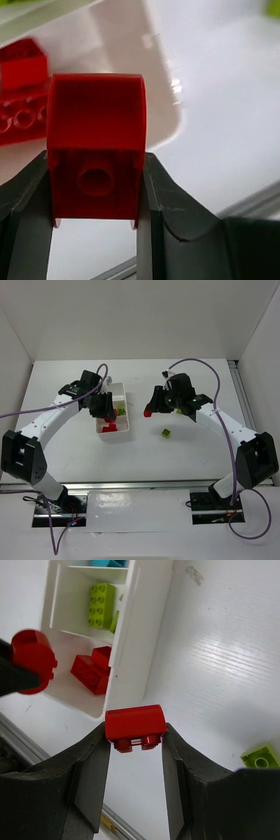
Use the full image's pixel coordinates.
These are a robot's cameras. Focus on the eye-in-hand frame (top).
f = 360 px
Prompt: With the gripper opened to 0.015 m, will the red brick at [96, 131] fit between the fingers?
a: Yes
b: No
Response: b: No

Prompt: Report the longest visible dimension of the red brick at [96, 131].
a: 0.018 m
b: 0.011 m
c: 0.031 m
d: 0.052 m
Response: d: 0.052 m

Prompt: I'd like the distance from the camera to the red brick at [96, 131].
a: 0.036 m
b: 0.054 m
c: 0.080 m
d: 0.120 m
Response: d: 0.120 m

